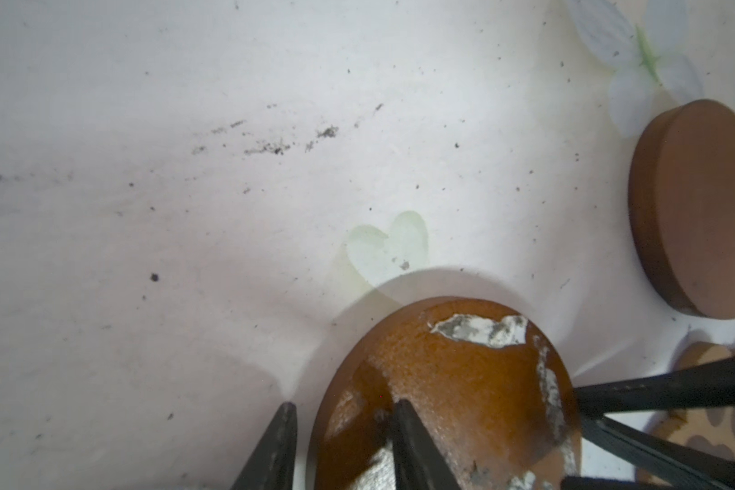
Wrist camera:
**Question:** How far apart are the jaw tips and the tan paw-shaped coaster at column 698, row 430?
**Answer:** 18.9 cm.

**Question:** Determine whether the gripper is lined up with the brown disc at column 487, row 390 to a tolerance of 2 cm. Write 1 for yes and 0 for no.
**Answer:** 0

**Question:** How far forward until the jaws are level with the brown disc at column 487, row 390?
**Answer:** 1.4 cm.

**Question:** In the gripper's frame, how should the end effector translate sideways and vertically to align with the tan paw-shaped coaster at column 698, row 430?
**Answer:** 17.7 cm right, 5.6 cm down.

